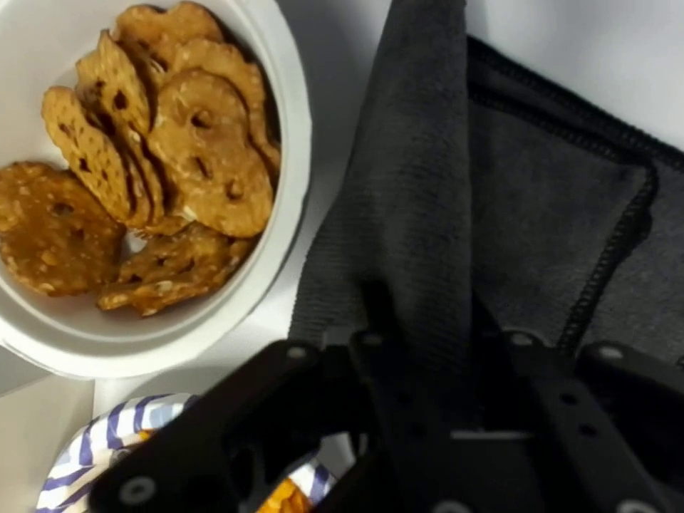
How far does the camera sit from the cloth located at 548,213 in cm? Roughly is fine.
~19 cm
Depth of pixel 643,366 from the viewer in cm? Roughly is fine.
~12 cm
Distance of pixel 523,164 from the lens in cm? Roughly is fine.
~19 cm
Pixel 643,366 from pixel 568,140, distance in cm? Roughly is fine.
~10 cm
Q: distance between the cloth located at 548,213 and pixel 626,59 in cm? Roughly is fine.
~6 cm
How far back from the lens is pixel 568,140 in cm? Roughly is fine.
~19 cm
Depth to pixel 33,271, please. Use cm. Roughly is fine.
~19 cm
